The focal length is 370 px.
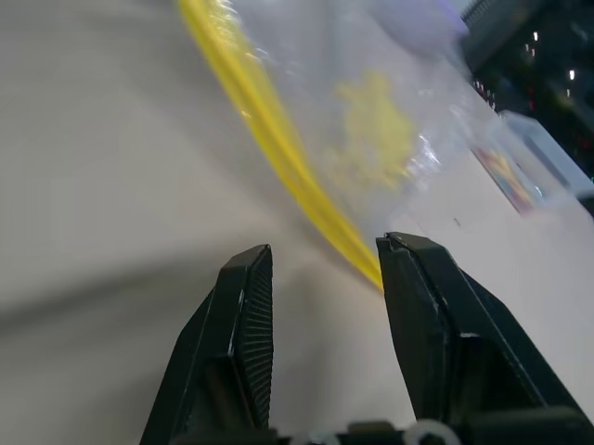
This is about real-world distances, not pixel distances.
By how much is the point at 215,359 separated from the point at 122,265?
0.229 feet

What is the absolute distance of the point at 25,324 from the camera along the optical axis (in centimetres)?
9.5

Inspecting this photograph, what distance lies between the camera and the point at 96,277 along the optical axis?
0.11 metres

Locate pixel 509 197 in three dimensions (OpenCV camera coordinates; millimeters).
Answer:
(233, -27, 390)

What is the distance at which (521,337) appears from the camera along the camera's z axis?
6.1 centimetres

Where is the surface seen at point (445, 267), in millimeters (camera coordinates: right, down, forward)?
(29, 9, 70)

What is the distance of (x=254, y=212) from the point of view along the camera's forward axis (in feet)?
0.51

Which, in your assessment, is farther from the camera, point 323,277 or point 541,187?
point 541,187

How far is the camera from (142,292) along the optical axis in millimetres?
115

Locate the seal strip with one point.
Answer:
(269,130)

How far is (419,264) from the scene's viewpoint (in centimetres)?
7.3

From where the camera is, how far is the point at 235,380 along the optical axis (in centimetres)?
6.3

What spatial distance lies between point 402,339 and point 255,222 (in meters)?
0.09

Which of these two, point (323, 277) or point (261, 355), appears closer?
point (261, 355)

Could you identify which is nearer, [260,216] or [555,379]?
[555,379]

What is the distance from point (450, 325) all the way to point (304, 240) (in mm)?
99

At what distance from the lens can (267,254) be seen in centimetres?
9.7
